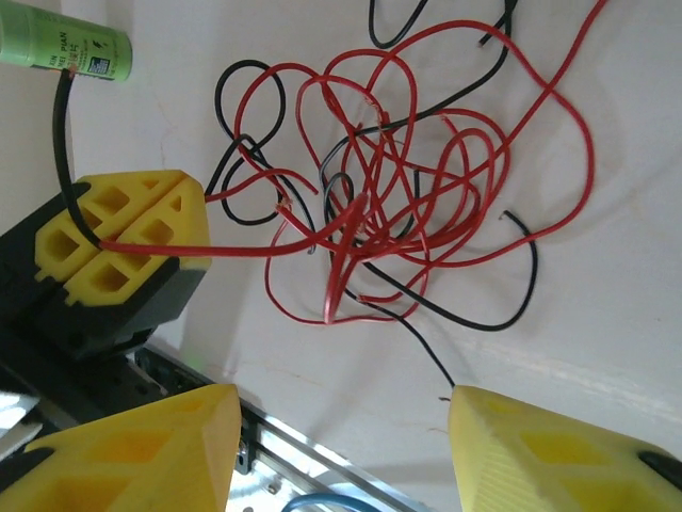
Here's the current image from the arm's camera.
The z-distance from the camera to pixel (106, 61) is 39.8 cm.
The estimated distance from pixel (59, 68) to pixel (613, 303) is 47.4 cm.
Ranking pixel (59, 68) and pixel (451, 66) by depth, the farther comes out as pixel (59, 68).
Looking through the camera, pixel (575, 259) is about 21.9 cm away.
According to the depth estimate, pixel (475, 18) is 22.7 cm from the camera.
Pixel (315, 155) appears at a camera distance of 30.5 cm.
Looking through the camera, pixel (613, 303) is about 21.3 cm away.
